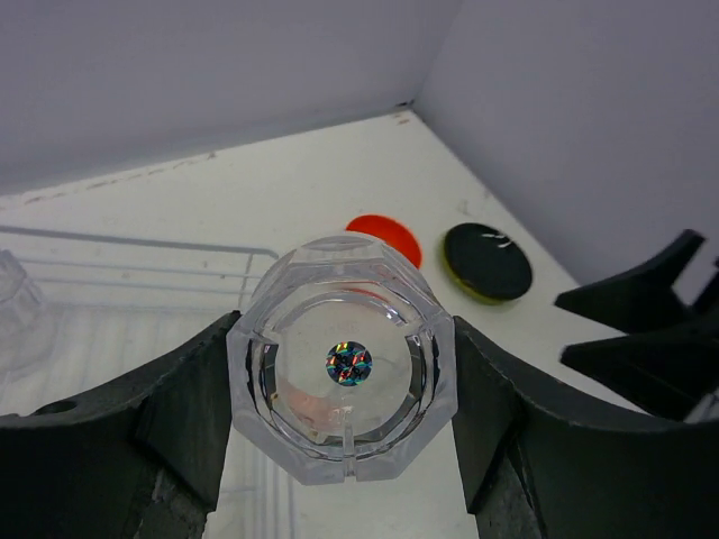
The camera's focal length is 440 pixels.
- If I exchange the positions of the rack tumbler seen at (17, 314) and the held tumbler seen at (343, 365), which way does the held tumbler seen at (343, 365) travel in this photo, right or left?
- left
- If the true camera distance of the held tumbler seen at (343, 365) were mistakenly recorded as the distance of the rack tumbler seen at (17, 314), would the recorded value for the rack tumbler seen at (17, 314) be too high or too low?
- too low
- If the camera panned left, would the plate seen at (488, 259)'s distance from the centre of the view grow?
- yes
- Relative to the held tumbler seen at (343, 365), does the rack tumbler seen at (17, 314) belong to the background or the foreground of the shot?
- the background
